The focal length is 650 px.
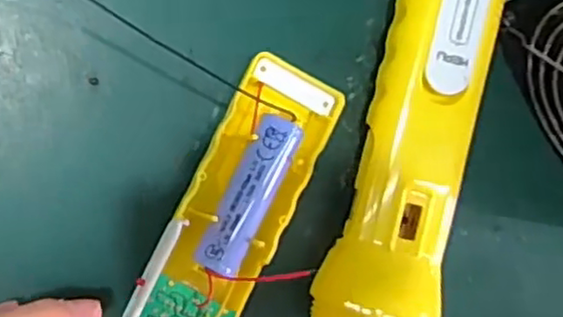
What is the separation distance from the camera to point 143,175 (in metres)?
0.277

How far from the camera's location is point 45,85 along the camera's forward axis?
26.2 centimetres

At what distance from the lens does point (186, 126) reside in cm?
28.2

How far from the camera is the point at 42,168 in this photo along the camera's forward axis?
263 millimetres

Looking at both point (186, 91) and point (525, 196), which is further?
point (525, 196)

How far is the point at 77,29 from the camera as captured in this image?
26.6 cm

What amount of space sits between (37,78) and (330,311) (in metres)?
0.157

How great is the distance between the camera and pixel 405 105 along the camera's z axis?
0.284 meters

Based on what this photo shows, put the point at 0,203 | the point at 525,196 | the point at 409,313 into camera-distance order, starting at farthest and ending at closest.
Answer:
the point at 525,196
the point at 409,313
the point at 0,203

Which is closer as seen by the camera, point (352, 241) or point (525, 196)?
point (352, 241)

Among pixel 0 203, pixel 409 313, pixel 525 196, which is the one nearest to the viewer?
pixel 0 203

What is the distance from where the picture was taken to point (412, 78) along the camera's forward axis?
0.283m

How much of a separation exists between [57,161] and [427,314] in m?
0.165

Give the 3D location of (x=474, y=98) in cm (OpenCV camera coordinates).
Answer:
(7.6, -2.6, 29.1)

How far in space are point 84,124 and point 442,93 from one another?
0.489 feet

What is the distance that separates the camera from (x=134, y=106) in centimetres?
27.4

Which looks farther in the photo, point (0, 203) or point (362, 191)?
point (362, 191)

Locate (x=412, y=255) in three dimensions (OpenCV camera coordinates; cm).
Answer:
(4.9, 3.8, 28.1)

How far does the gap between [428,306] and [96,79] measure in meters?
0.166

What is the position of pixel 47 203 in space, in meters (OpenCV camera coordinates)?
(-0.100, 0.020, 0.265)

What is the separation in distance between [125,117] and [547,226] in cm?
20.7

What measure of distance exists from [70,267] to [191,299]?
5.5 centimetres

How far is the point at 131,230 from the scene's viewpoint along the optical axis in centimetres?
27.5
